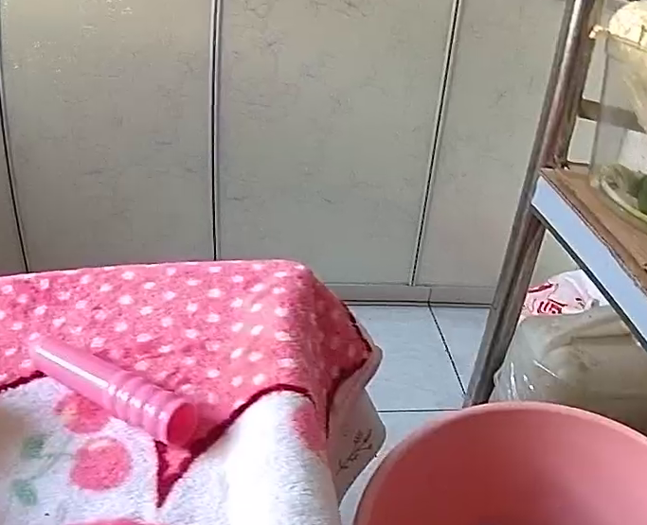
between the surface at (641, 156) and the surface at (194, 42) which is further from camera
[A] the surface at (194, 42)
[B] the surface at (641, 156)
A
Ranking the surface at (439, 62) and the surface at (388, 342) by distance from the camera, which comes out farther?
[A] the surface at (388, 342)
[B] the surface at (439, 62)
A
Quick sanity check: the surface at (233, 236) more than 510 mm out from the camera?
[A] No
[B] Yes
B
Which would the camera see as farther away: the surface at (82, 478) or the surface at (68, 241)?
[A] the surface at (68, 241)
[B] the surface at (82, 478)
A
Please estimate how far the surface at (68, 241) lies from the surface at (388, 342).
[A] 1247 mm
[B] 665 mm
B
